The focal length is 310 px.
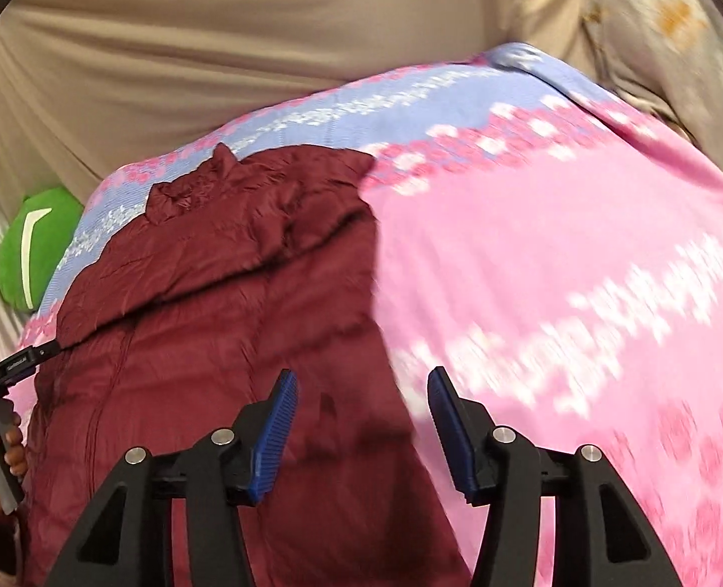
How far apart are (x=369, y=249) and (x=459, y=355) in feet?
0.345

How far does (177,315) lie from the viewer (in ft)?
0.808

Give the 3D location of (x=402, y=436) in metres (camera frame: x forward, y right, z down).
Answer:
(0.140, 0.020, 0.070)

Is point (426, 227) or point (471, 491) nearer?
point (471, 491)

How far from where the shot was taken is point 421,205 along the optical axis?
27.3cm

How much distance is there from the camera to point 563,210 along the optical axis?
22.6cm

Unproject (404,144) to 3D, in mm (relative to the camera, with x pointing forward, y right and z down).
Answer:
(369, 56, -194)

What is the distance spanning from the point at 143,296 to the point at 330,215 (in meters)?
0.195

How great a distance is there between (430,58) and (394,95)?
6.87 inches

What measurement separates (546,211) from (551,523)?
0.233 meters

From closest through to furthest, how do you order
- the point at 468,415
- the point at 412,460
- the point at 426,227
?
the point at 468,415 → the point at 412,460 → the point at 426,227

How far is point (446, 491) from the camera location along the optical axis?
0.399 ft

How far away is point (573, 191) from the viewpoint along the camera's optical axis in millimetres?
239

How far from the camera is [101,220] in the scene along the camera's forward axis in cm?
53.5

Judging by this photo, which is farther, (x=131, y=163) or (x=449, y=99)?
(x=131, y=163)

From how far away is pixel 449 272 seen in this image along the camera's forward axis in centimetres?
21.0

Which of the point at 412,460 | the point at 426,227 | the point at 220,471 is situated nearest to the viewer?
the point at 220,471

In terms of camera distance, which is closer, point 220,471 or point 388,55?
point 220,471

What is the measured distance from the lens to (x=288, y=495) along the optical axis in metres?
0.135

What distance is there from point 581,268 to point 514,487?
187mm

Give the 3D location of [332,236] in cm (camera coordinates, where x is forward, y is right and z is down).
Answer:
(24.4, -2.3, -4.5)

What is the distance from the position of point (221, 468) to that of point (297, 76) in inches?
26.05

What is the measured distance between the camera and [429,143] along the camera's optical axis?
1.167 ft
